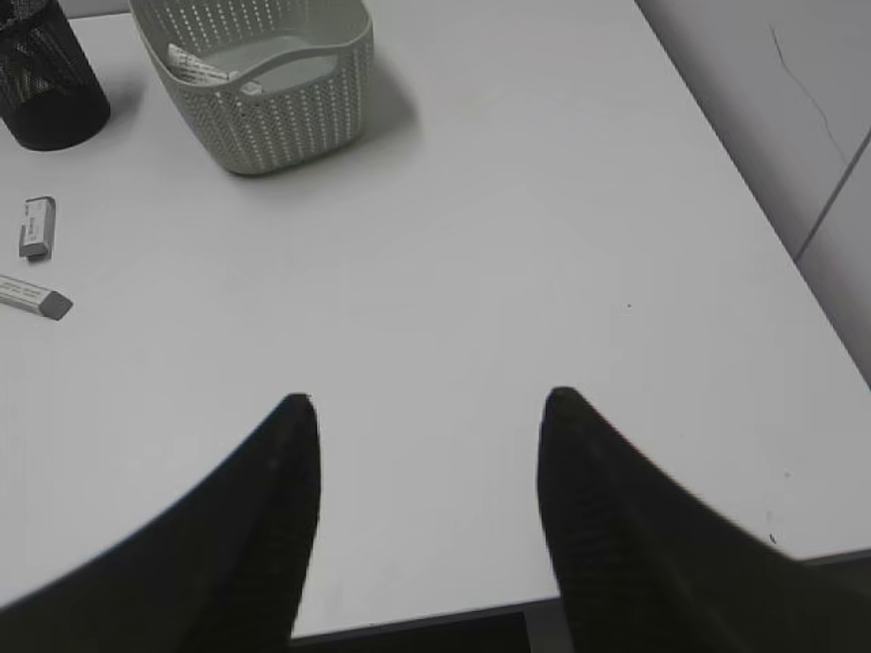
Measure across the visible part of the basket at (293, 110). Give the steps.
True size: about 13.6 cm
Edges: (165, 88), (368, 88)
Apparent size = 368 - 165 = 203 px
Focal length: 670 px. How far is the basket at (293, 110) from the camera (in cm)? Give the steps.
Depth = focal length * true size / apparent size = 670 * 13.6 / 203 = 44.9 cm
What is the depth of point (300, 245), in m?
0.452
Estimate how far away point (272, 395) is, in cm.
38.3
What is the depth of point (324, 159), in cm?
50.5
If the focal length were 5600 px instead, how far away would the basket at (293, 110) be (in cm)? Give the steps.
Depth = focal length * true size / apparent size = 5600 * 13.6 / 203 = 375.2 cm
